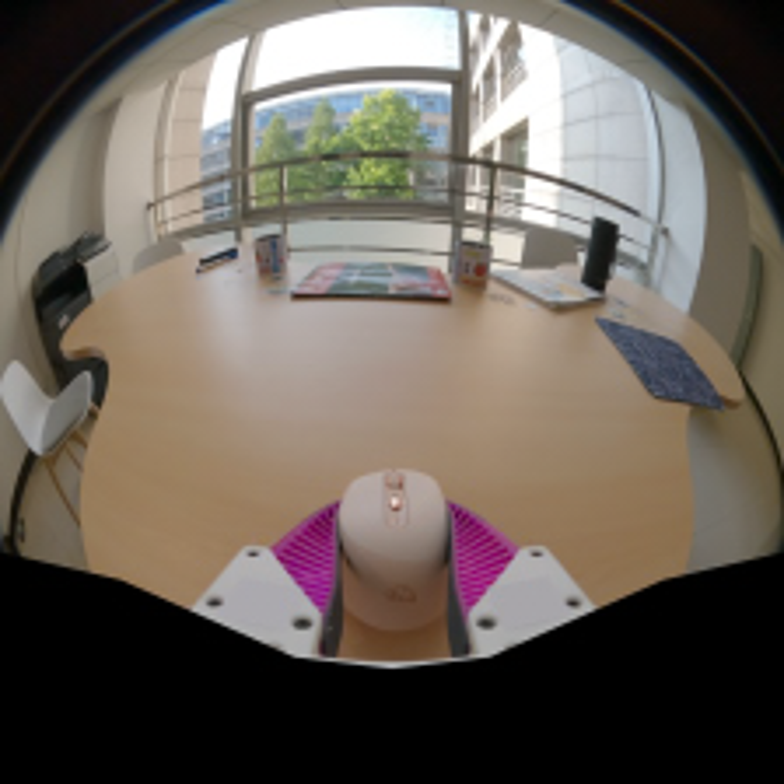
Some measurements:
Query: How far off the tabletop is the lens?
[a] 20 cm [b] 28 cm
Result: a
